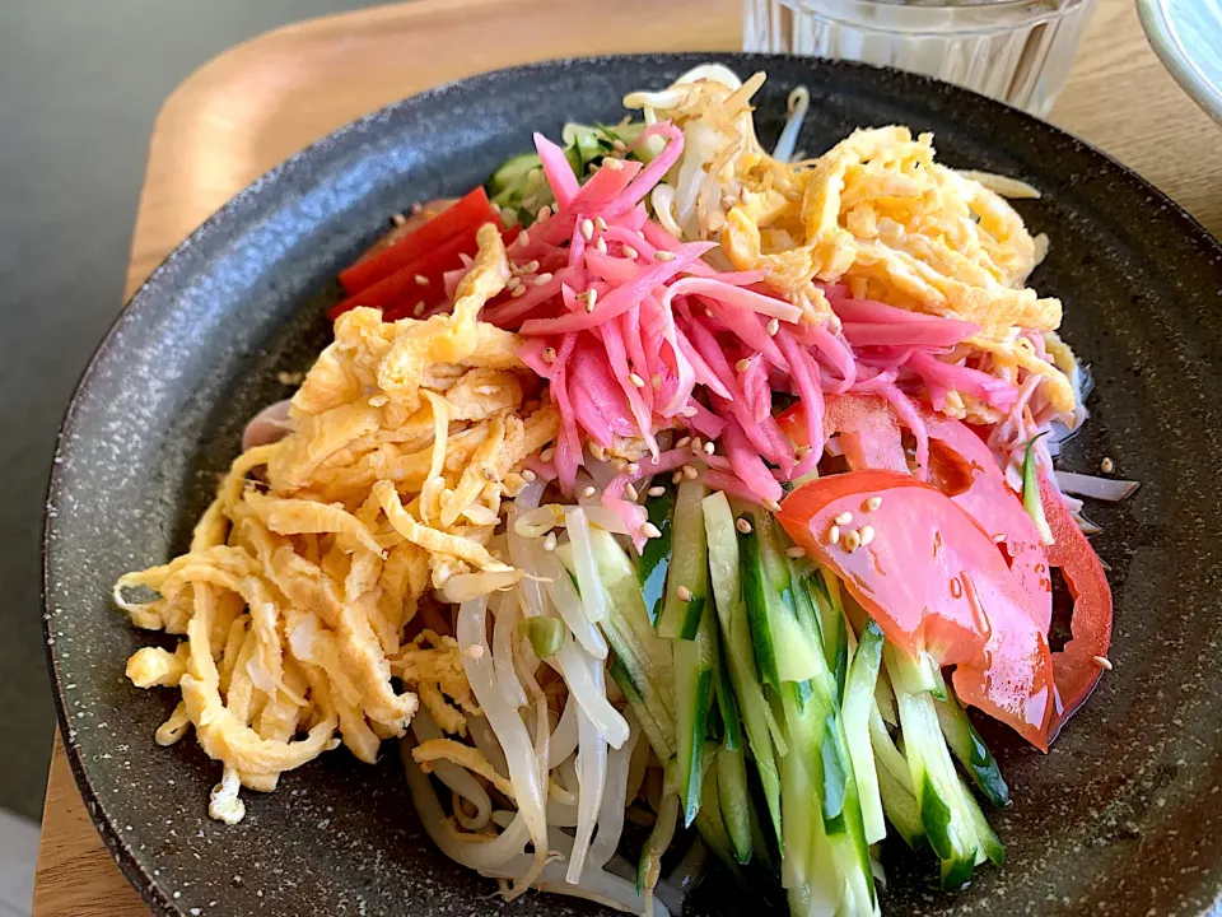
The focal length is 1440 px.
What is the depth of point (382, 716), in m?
0.262
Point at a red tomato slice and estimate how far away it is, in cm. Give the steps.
Pixel: (933, 589)
Opposite edges: (819, 479), (1053, 708)
Apparent size = √((1053 - 819)² + (708 - 479)²) = 327 px
Real size ≈ 5.7 cm
Depth = focal length × real size / apparent size = 1440 × 5.7 / 327 = 25.1 cm
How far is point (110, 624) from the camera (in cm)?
27.4
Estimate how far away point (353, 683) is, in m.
0.264
